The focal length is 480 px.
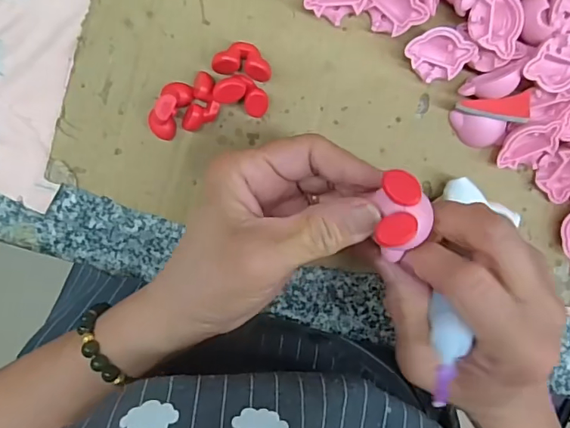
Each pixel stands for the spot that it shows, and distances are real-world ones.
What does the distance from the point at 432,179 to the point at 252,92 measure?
119 millimetres

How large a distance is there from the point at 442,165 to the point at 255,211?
0.428 ft

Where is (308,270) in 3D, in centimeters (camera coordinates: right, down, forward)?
(1.4, 3.4, 28.9)

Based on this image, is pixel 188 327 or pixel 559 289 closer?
pixel 188 327

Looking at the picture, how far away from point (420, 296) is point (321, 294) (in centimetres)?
8.2

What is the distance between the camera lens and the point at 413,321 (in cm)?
22.4

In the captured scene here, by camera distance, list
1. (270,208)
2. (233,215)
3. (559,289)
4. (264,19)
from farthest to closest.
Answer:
1. (559,289)
2. (264,19)
3. (270,208)
4. (233,215)

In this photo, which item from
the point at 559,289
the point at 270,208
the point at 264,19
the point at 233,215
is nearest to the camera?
the point at 233,215

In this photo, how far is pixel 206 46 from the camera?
262 millimetres

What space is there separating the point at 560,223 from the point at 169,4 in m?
0.263

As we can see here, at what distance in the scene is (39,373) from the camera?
244mm

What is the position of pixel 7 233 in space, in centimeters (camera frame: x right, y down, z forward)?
(-15.3, 1.1, 26.6)

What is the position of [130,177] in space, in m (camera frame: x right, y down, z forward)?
(-0.086, -0.020, 0.269)

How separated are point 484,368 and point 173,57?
218 mm

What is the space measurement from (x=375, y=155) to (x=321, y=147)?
7.1 centimetres

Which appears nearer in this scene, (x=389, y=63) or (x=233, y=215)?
(x=233, y=215)

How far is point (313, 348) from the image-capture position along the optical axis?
316 mm

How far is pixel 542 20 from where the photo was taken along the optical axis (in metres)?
0.254

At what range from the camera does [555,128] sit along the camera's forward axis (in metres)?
0.269

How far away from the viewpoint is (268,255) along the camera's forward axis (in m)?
0.197

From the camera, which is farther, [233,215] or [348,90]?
[348,90]

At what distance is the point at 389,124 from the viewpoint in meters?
0.282

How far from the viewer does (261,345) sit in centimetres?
31.4
